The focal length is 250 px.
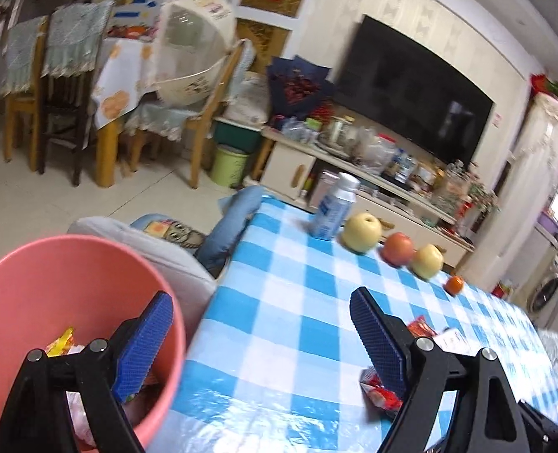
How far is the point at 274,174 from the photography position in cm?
149.0

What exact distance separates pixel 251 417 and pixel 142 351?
0.163 meters

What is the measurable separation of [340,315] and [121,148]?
1.642m

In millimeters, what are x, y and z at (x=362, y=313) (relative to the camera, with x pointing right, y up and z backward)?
(36, -37, -100)

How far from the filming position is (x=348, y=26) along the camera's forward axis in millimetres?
1270

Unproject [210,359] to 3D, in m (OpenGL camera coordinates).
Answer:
(-0.063, -0.128, -0.212)

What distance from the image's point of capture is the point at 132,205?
109.7cm

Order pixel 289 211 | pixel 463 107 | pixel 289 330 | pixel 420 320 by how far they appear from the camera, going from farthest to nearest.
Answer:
pixel 463 107 → pixel 289 211 → pixel 420 320 → pixel 289 330

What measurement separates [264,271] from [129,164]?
1.442 metres

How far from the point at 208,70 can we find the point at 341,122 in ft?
2.602

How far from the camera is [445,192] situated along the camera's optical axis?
147.7cm

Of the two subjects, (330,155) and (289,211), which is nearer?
(289,211)

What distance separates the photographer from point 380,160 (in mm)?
1394

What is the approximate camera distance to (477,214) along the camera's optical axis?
5.404 ft

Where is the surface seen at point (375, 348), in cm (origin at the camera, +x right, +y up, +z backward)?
(3.7, -4.6, -8.4)

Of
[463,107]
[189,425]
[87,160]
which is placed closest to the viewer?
[189,425]

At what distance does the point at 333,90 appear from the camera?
1399 millimetres

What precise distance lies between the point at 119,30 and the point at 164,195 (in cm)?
134.5

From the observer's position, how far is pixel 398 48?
4.107 ft

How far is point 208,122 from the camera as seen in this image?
1.265 metres

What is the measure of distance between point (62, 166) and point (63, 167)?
11mm

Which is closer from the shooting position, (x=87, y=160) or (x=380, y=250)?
(x=380, y=250)

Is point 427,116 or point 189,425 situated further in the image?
point 427,116
